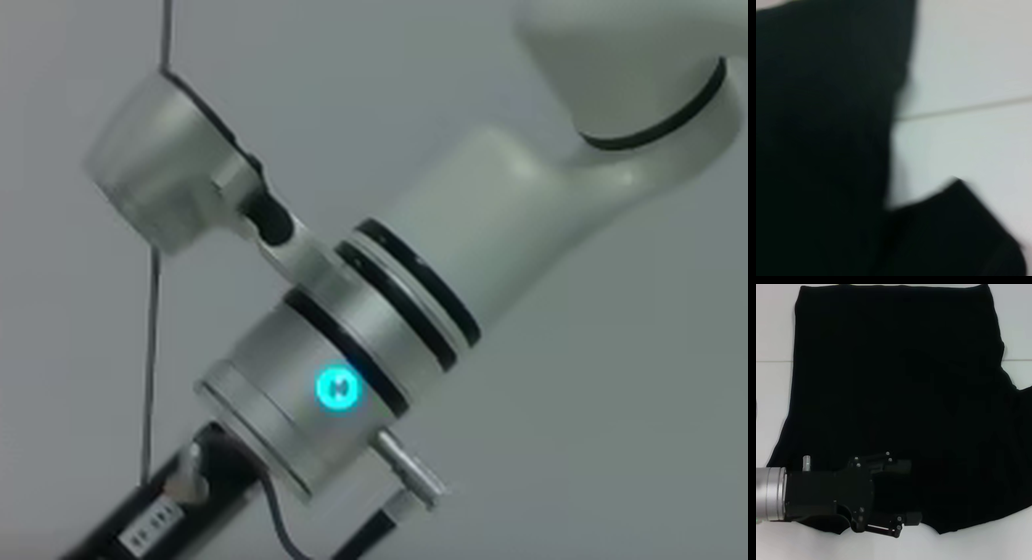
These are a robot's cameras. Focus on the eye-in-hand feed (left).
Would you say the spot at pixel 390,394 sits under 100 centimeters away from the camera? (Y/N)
Y

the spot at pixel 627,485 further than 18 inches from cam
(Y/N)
Y

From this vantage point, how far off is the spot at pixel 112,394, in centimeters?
Approximately 84.5 centimeters.

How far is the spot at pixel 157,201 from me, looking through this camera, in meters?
About 0.536 meters from the camera.

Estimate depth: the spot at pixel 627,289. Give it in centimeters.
Roughly 80.9 centimeters.

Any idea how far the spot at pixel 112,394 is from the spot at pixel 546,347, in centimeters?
It comes to 22.8 centimeters.

